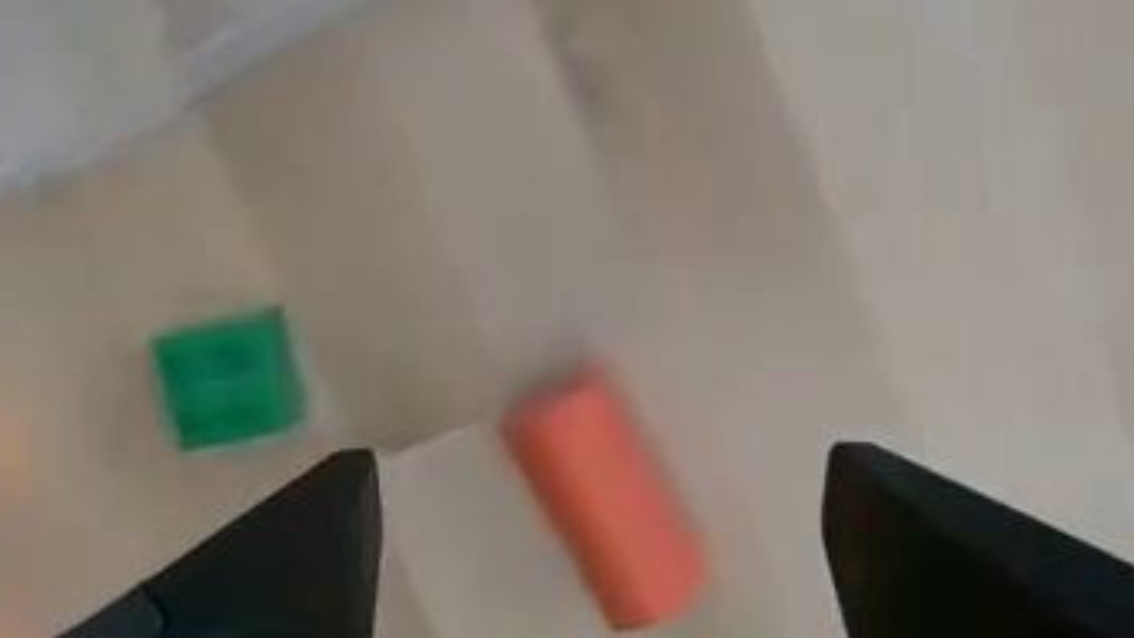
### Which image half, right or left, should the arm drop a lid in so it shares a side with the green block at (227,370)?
Left.

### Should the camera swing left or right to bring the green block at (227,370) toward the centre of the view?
Left.

